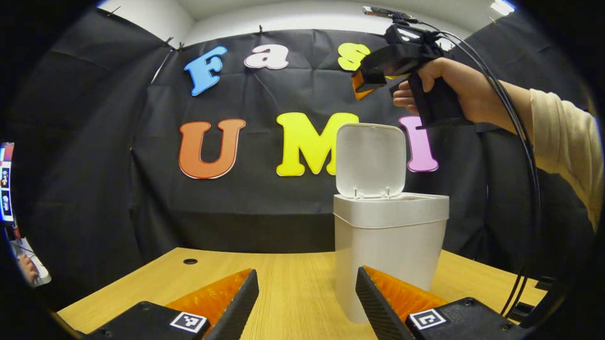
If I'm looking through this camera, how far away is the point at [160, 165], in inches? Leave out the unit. 29.3
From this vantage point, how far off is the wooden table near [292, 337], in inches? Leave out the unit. 9.1
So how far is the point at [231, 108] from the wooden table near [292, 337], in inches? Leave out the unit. 35.9
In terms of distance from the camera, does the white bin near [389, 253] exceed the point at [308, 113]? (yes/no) No.
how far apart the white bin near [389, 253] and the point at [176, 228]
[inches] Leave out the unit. 32.1
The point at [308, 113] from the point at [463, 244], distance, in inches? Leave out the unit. 36.9
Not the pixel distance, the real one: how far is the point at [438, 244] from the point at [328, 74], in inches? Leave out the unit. 35.4
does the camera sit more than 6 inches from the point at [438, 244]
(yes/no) Yes.
